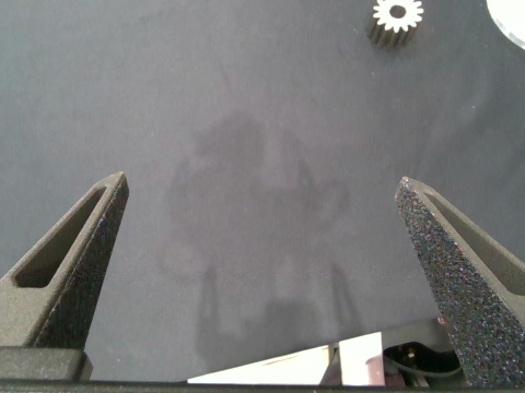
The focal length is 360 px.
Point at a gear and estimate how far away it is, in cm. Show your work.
Pixel: (397, 18)
Edges: (371, 24), (417, 24)
Size in the image = 417 - 371 = 46 px
Physical size ≈ 3.8 cm
Depth = focal length × physical size / size in the image = 360 × 3.8 / 46 = 29.7 cm
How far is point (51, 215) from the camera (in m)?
0.330
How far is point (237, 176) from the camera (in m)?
0.320
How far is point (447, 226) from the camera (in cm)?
9.6
